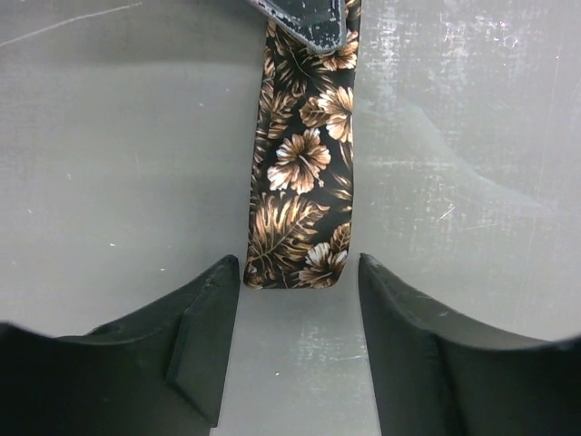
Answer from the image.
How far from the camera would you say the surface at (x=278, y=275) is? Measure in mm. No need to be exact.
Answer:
126
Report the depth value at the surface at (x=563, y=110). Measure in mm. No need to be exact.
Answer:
147
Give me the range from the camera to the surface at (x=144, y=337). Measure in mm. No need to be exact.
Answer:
67
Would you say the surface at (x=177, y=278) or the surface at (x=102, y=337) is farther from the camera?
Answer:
surface at (x=177, y=278)
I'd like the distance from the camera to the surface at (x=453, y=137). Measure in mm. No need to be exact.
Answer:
153
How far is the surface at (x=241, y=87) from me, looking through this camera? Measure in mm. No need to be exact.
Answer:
158
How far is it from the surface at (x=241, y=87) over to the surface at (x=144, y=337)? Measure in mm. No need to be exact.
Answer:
122
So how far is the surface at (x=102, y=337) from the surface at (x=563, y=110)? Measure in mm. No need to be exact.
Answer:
183
